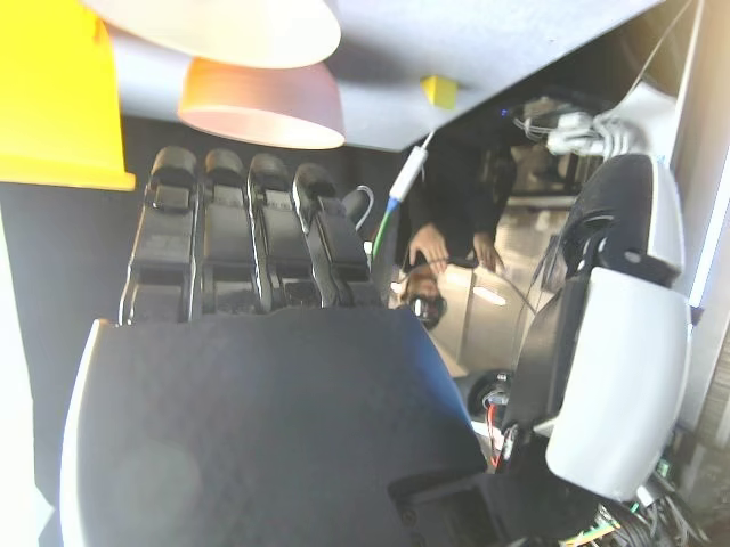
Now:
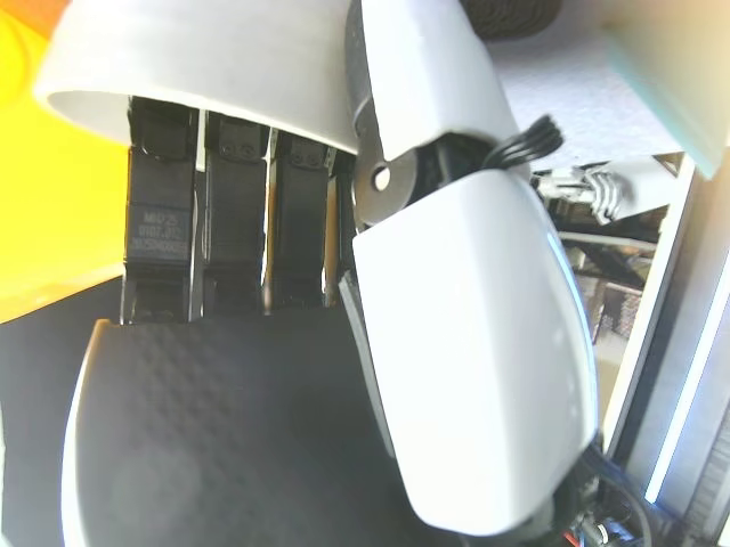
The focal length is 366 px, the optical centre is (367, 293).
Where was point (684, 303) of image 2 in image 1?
[688, 212]
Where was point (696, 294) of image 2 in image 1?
[699, 200]
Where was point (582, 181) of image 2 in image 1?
[591, 129]
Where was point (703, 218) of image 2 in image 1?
[703, 121]
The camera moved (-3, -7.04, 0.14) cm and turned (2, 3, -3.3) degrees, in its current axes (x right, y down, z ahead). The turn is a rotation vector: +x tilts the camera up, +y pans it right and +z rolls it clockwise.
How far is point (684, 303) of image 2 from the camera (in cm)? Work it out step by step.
Match in image 1: (688, 212)
Lens distortion: too large to triangulate
Depth ≈ 41.3 cm
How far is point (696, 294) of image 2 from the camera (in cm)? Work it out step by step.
Match in image 1: (699, 200)
Lens distortion: too large to triangulate
Depth ≈ 40.2 cm
